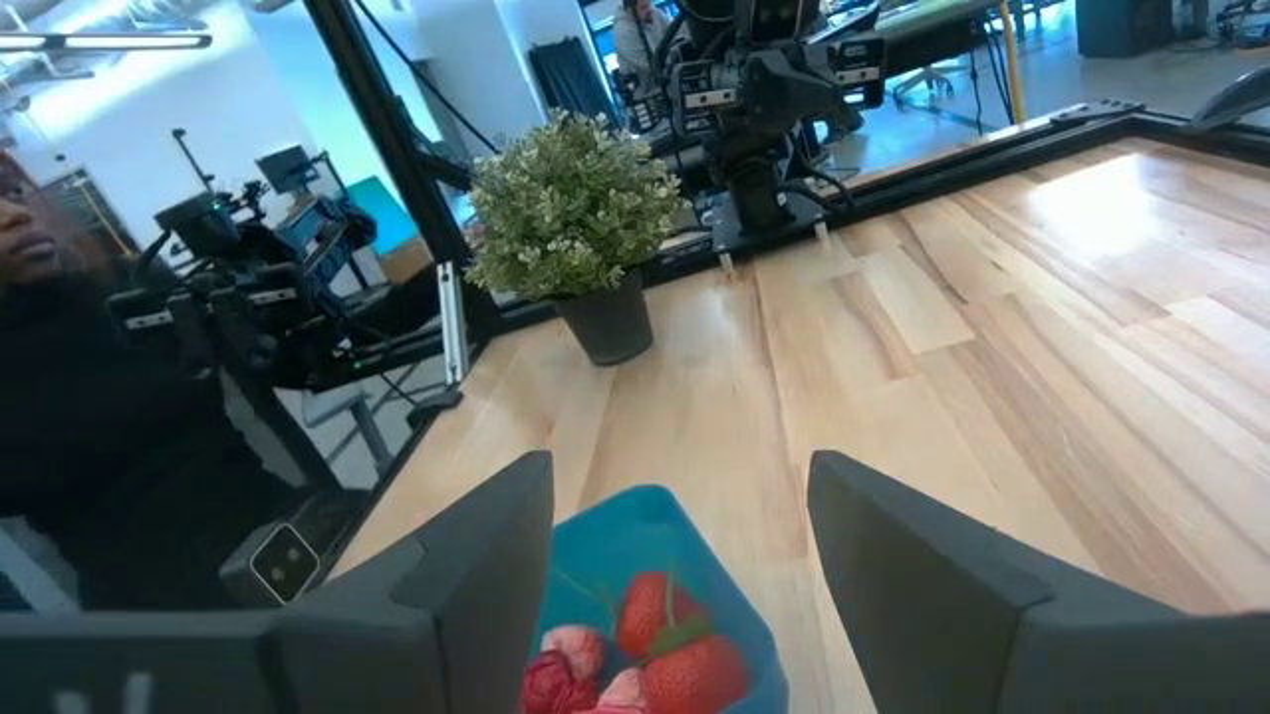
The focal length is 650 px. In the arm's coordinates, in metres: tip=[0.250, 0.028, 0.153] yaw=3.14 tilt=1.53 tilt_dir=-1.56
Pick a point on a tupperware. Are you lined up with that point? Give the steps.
Tupperware: at (635, 576)
Where the gripper would land if it went straight down: below the picture
Offset right in the picture ≈ -0.059 m
Offset up in the picture ≈ 0.136 m
Picture right, in the arm's axes = (cos(yaw), sin(yaw)) = (cos(3.14), sin(3.14)) = (-1.000, 0.002)
Picture up, in the arm's axes = (-sin(yaw), cos(yaw)) = (-0.002, -1.000)
Move = offset right × picture right + offset up × picture up = -0.059 × (-1.000, 0.002) + 0.136 × (-0.002, -1.000) = (0.059, -0.136) m
New position = tip + move = (0.250, 0.028) + (0.059, -0.136) = (0.309, -0.108) m
Distance to move = √(0.059² + (-0.136)²) = 0.148 m
Lined up (within 0.02 m)? 0.148 ≥ 0.02, so no
